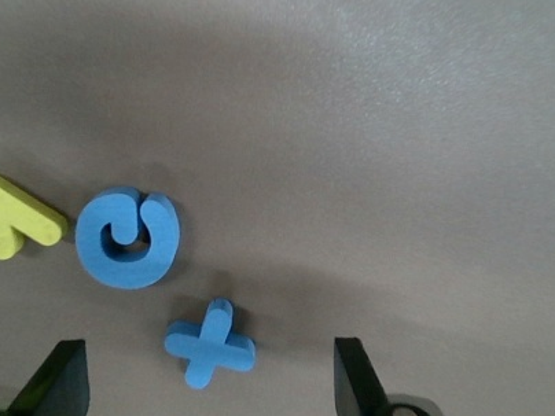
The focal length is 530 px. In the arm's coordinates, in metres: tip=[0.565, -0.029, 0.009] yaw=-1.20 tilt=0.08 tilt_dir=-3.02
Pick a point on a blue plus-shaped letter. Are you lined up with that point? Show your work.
Blue plus-shaped letter: at (209, 342)
Where the gripper would land: (211, 347)
Offset right in the picture ≈ -0.001 m
Offset up in the picture ≈ 0.001 m
Picture right, in the arm's axes = (cos(yaw), sin(yaw)) = (cos(-1.20), sin(-1.20)) = (0.362, -0.932)
Picture up, in the arm's axes = (-sin(yaw), cos(yaw)) = (0.932, 0.362)
Move = offset right * picture right + offset up * picture up = -0.001 * (0.362, -0.932) + 0.001 * (0.932, 0.362) = (0.001, 0.001) m
Goal = tip + move = (0.565, -0.029) + (0.001, 0.001) = (0.566, -0.028) m
Length of the move = sqrt(0.001^2 + 0.001^2) = 0.001 m
Lined up (within 0.02 m)? 0.001 < 0.02, so yes
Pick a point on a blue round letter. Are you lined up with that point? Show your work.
Blue round letter: at (125, 236)
Where the gripper would land: (211, 347)
Offset right in the picture ≈ -0.026 m
Offset up in the picture ≈ 0.038 m
Picture right, in the arm's axes = (cos(yaw), sin(yaw)) = (cos(-1.20), sin(-1.20)) = (0.362, -0.932)
Picture up, in the arm's axes = (-sin(yaw), cos(yaw)) = (0.932, 0.362)
Move = offset right * picture right + offset up * picture up = -0.026 * (0.362, -0.932) + 0.038 * (0.932, 0.362) = (0.026, 0.038) m
Goal = tip + move = (0.565, -0.029) + (0.026, 0.038) = (0.591, 0.009) m
Length of the move = sqrt(0.026^2 + 0.038^2) = 0.046 m
Lined up (within 0.02 m)? 0.046 >= 0.02, so no
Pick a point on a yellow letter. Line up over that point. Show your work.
Yellow letter: at (3, 217)
Where the gripper would land: (211, 347)
Offset right in the picture ≈ -0.063 m
Offset up in the picture ≈ 0.044 m
Picture right, in the arm's axes = (cos(yaw), sin(yaw)) = (cos(-1.20), sin(-1.20)) = (0.362, -0.932)
Picture up, in the arm's axes = (-sin(yaw), cos(yaw)) = (0.932, 0.362)
Move = offset right * picture right + offset up * picture up = -0.063 * (0.362, -0.932) + 0.044 * (0.932, 0.362) = (0.018, 0.075) m
Goal = tip + move = (0.565, -0.029) + (0.018, 0.075) = (0.583, 0.046) m
Length of the move = sqrt(0.018^2 + 0.075^2) = 0.077 m
Lined up to begin with (within 0.02 m)? 0.077 >= 0.02, so no
